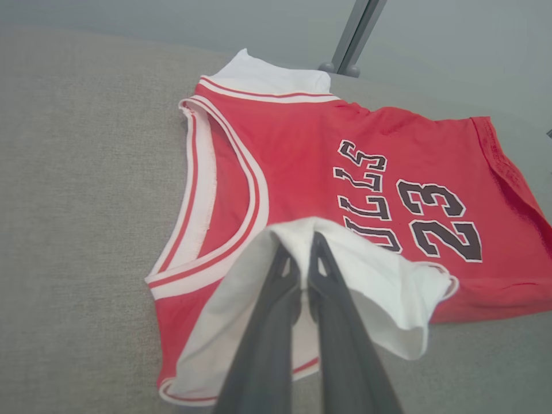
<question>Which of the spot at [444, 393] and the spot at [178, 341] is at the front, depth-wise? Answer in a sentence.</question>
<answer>Of the spot at [444, 393] and the spot at [178, 341], the shallower in depth is the spot at [178, 341].</answer>
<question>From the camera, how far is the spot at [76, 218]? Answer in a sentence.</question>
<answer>In camera coordinates, the spot at [76, 218] has a depth of 19.6 centimeters.</answer>
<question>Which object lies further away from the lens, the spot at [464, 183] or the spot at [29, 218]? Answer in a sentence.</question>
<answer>Checking the spot at [464, 183] against the spot at [29, 218], the farther from the camera turns out to be the spot at [464, 183].</answer>
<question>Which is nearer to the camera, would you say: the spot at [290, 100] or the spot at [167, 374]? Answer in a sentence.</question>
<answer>Between the spot at [290, 100] and the spot at [167, 374], the one more in the foreground is the spot at [167, 374].</answer>
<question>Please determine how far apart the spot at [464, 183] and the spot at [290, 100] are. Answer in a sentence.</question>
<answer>In the real scene, the spot at [464, 183] and the spot at [290, 100] are separated by 22.3 centimeters, point to point.</answer>
